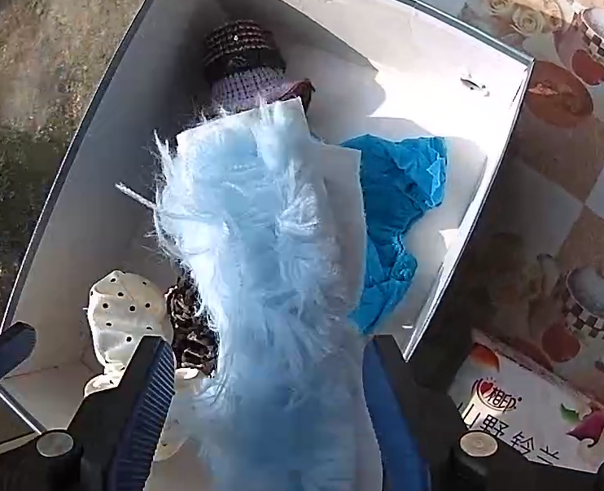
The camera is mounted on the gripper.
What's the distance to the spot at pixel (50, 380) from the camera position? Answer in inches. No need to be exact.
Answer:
The camera is 12 inches from the spot at pixel (50, 380).
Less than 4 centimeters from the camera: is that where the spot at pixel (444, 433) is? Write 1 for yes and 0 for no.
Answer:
0
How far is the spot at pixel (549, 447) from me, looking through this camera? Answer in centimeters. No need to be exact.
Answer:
22 centimeters.
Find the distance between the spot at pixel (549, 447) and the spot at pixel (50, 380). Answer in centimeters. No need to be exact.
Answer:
Roughly 30 centimeters in a straight line.
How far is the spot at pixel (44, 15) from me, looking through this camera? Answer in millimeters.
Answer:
1185 millimeters from the camera.
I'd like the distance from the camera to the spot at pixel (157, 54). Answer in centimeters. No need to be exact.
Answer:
28 centimeters or so.
